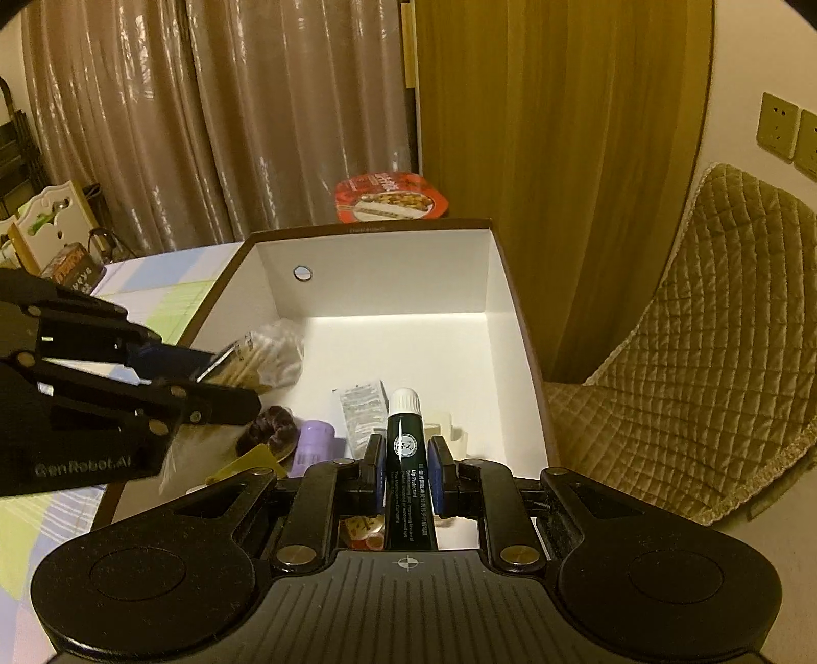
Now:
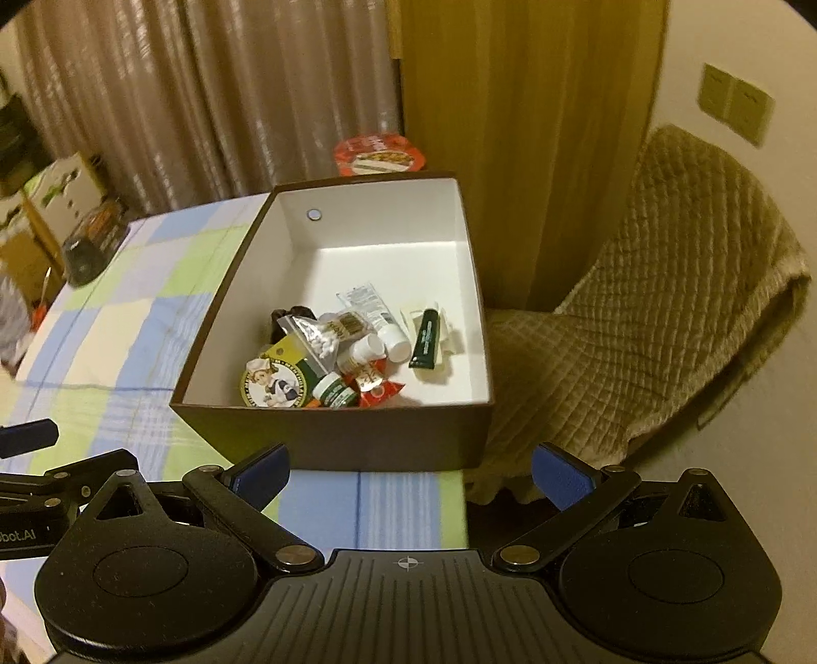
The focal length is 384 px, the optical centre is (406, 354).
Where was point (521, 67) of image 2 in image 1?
[560, 94]
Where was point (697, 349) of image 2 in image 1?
[765, 439]
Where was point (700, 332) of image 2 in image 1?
[770, 419]
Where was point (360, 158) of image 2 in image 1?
[365, 200]
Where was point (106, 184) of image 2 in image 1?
[99, 216]
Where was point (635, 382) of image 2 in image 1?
[683, 470]
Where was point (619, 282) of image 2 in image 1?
[665, 352]
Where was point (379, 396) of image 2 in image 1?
hidden
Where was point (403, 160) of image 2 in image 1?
[419, 204]
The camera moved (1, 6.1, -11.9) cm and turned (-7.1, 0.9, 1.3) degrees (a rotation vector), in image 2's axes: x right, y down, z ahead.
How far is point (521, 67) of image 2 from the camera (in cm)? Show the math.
Match in image 1: (560, 94)
Lens distortion: too large to triangulate
Depth ≈ 50.1 cm
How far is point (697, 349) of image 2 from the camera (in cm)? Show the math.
Match in image 1: (765, 439)
Lens distortion: too large to triangulate
Depth ≈ 42.9 cm
